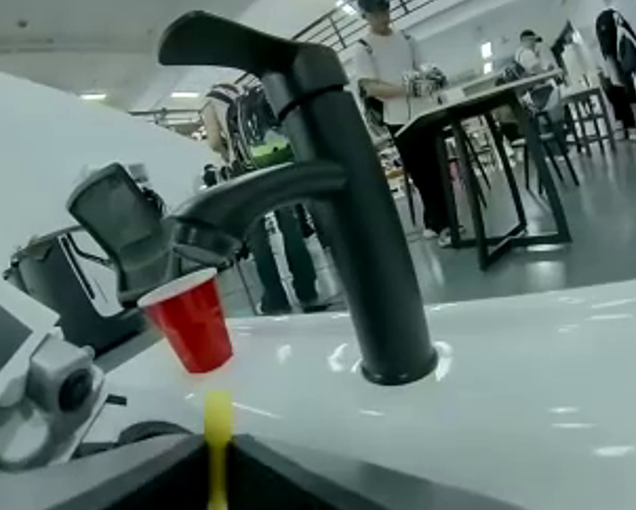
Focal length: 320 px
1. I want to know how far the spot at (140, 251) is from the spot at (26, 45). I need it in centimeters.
683.6 cm or so.
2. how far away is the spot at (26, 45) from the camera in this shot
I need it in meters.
About 3.935 m.
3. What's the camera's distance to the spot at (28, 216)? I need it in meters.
Maybe 2.236 m.
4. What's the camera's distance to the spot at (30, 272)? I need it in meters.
I'd say 1.807 m.
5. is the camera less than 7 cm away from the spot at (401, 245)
no
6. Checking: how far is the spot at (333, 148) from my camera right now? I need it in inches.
Depth: 6.0 in.
